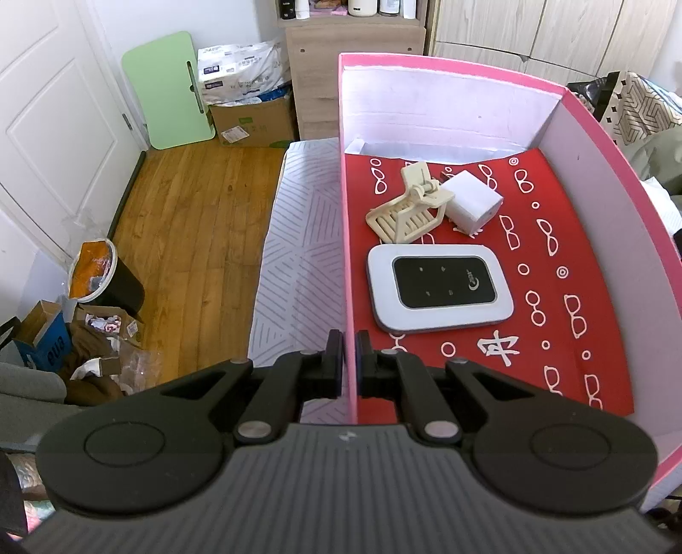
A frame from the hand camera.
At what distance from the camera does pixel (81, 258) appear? That's 675 millimetres.
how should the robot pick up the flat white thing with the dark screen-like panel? grip it gently by its edges and avoid pressing on the dark panel.
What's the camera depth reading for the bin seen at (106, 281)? 735 millimetres or so.
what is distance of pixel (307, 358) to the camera It's about 105 millimetres away.
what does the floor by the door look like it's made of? it looks like it's made of wood or a wood-look laminate.
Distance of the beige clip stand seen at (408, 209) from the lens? The camera is 199 millimetres from the beige clip stand seen at (408, 209).
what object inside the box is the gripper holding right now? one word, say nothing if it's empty nothing
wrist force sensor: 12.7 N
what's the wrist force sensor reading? 12.7 N
